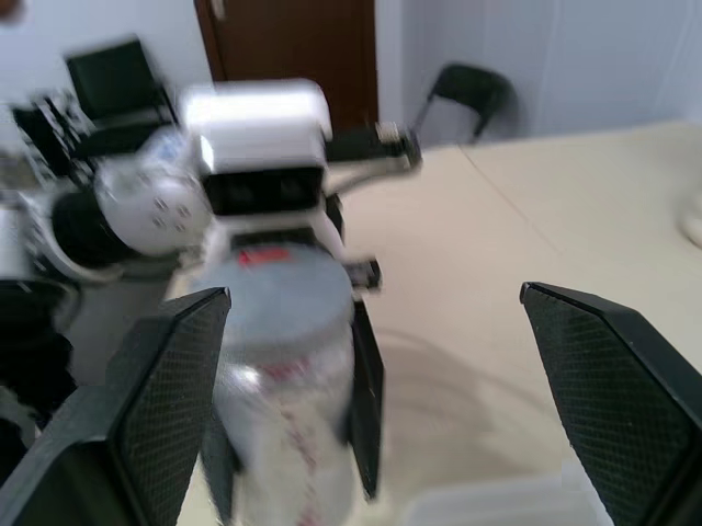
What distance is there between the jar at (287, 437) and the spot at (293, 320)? Around 3.5 centimetres, point to point.
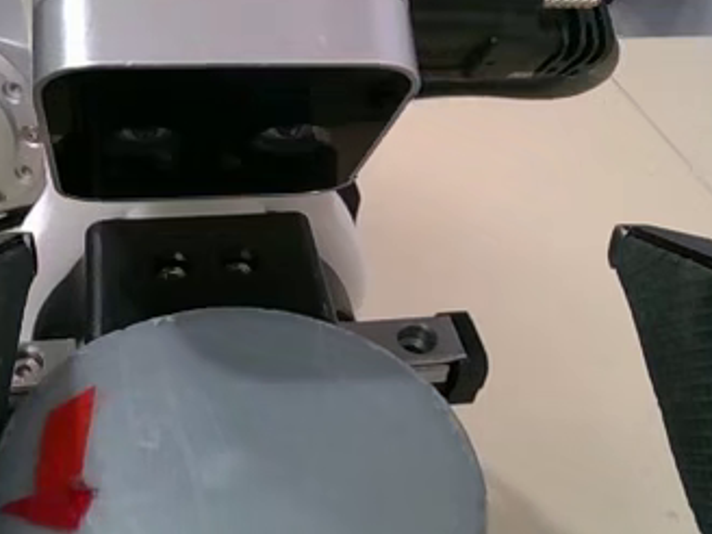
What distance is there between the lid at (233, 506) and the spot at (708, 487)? Around 4.6 centimetres, point to point.
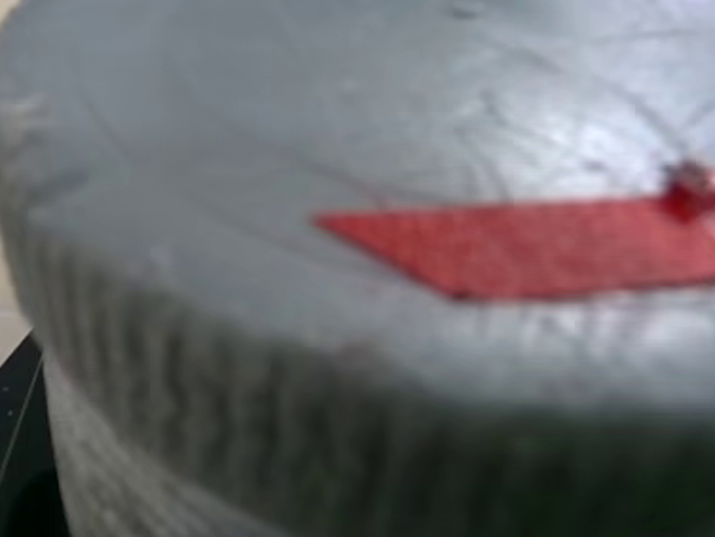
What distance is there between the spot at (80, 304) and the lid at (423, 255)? Around 2.9 centimetres, point to point.
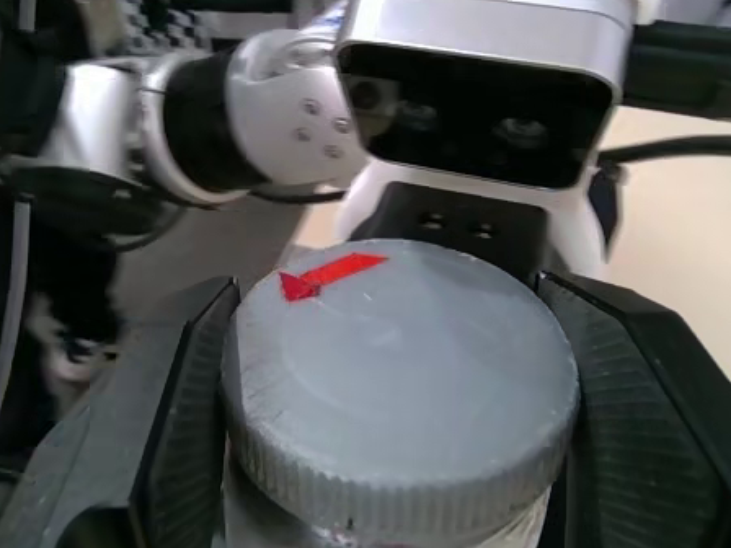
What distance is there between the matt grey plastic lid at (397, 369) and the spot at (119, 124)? Around 22.1 centimetres, point to point.
